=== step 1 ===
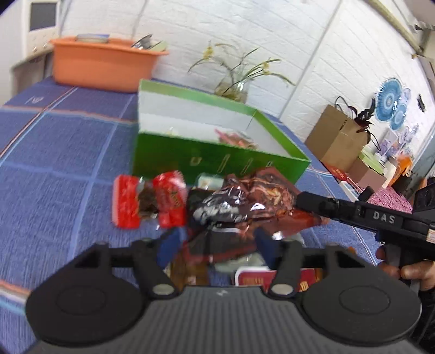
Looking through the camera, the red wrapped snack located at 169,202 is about 216 millimetres away.
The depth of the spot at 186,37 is 551 millimetres.
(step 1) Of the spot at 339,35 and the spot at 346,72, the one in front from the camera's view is the spot at 339,35.
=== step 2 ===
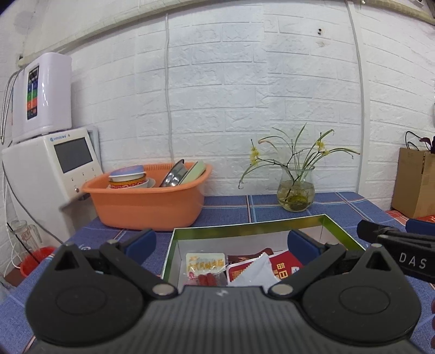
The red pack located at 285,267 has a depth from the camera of 239 millimetres.
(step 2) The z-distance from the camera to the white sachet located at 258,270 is 213 millimetres.
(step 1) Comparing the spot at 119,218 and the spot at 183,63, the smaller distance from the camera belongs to the spot at 119,218.
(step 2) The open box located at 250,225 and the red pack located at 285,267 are 110 millimetres apart.
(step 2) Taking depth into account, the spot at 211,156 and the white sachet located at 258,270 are 476 millimetres apart.
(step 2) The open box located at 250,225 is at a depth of 336 millimetres.
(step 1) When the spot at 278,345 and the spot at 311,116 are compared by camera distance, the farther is the spot at 311,116.
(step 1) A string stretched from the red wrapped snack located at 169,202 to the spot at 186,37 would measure 611 millimetres.
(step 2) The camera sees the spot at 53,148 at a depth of 436 millimetres.
